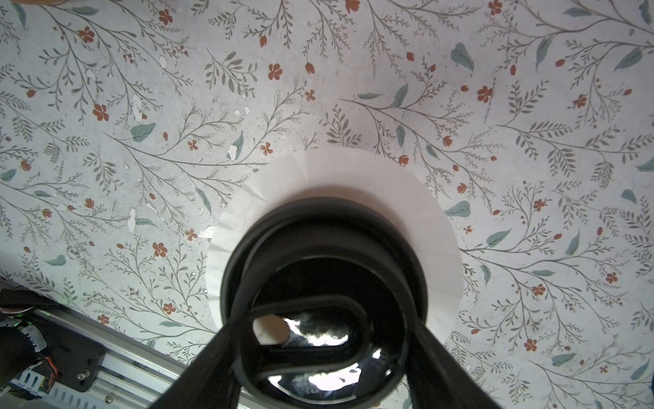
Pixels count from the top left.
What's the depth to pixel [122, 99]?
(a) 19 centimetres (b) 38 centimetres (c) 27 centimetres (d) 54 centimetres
c
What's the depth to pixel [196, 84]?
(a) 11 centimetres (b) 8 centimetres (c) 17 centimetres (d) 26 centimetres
d
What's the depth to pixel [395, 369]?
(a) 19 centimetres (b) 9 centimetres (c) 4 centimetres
b
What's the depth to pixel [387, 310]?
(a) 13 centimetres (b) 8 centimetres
b
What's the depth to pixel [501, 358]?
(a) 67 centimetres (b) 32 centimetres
b
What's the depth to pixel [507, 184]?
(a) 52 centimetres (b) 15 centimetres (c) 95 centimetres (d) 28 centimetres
d
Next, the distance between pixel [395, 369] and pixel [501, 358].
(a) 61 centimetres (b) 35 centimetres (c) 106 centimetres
b
